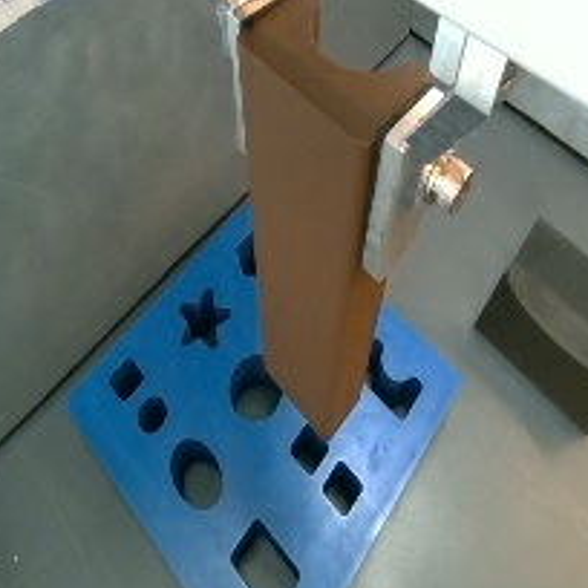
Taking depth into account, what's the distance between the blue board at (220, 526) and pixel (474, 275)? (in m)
0.308 m
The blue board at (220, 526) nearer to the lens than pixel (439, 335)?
yes
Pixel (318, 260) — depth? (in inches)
5.9 in
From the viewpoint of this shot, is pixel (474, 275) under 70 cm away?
yes
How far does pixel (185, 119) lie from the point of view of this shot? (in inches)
17.6 in
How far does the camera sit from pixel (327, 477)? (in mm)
332 mm
